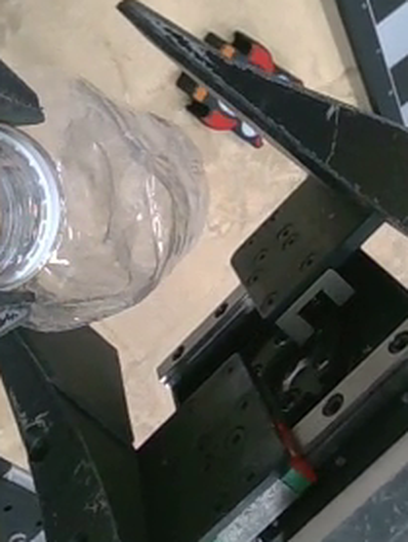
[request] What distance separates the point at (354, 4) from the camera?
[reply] ~441 mm.
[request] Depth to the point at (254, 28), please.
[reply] ~439 mm.
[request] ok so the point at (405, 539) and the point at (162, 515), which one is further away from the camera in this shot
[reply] The point at (162, 515).
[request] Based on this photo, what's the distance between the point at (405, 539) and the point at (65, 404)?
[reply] ~93 mm.
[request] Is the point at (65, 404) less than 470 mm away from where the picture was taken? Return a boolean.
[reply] True
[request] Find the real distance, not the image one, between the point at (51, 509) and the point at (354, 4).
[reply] ~357 mm.
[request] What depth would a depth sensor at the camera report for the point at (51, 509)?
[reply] ~178 mm.
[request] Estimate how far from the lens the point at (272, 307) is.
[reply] ~188 mm.
